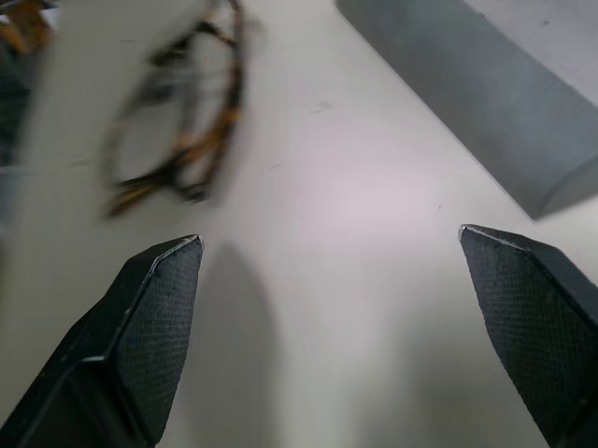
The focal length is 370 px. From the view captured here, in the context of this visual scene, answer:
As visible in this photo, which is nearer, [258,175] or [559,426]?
[559,426]

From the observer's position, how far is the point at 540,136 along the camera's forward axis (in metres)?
0.11

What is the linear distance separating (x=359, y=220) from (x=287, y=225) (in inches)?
0.93

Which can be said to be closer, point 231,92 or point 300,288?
point 300,288

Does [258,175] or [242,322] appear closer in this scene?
[242,322]

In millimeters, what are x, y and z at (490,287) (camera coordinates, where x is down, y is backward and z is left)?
(16, -85, -45)

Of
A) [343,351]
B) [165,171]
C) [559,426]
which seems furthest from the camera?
[165,171]

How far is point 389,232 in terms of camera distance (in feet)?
0.39

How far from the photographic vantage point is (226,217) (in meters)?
0.13

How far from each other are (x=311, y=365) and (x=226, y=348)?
0.077 ft

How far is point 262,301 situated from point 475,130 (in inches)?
3.82

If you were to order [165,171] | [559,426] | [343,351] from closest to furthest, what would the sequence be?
[559,426] < [343,351] < [165,171]

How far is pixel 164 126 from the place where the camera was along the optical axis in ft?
0.50

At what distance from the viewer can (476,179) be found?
0.421 ft

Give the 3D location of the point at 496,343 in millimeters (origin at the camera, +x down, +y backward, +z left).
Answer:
(29, -85, -47)

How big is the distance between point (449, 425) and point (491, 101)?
0.10 m

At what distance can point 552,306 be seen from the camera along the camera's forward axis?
65 mm

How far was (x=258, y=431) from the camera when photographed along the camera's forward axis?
0.09 metres

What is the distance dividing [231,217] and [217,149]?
33 millimetres

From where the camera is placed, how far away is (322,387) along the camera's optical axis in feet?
0.31

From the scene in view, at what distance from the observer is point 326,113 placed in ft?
0.50

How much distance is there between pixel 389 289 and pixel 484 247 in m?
0.03

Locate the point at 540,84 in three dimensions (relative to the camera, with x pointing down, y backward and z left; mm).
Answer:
(-43, -116, -77)
